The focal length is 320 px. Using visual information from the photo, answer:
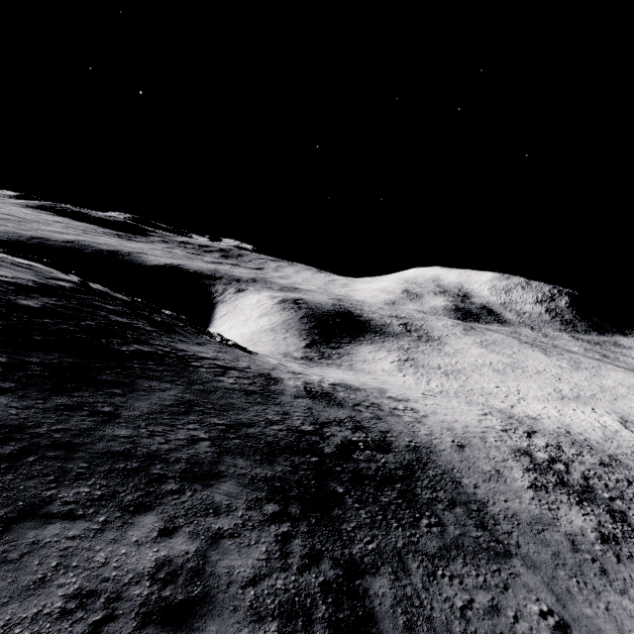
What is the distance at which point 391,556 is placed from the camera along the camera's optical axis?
1046 centimetres

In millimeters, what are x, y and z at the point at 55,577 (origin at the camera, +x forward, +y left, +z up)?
(6121, 5040, -5021)

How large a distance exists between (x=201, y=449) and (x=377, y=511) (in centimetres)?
727

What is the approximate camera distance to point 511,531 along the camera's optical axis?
47.6 ft

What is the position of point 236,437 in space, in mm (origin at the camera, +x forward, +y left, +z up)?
(13430, 3420, -5099)

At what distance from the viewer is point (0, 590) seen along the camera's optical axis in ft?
18.3

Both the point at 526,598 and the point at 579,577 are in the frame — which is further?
the point at 579,577

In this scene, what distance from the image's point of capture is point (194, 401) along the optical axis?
14789 mm

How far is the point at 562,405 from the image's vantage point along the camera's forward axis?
46844 mm

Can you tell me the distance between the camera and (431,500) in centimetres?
1466

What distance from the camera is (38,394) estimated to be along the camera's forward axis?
424 inches

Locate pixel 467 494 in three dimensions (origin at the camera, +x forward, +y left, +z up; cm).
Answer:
(1639, -776, -919)

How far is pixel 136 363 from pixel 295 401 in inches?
366

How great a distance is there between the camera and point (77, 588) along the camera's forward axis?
19.9 ft

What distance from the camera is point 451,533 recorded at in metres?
12.8

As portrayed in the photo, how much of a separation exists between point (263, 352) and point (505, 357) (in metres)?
60.7

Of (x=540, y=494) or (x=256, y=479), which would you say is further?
(x=540, y=494)

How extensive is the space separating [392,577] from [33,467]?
10.5m

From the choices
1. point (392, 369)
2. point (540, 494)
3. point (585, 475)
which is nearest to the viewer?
point (540, 494)

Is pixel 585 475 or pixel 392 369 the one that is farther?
pixel 392 369

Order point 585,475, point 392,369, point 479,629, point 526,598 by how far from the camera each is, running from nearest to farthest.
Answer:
point 479,629
point 526,598
point 585,475
point 392,369

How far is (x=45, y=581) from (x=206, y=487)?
4.40 metres

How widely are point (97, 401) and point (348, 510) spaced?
1018 cm
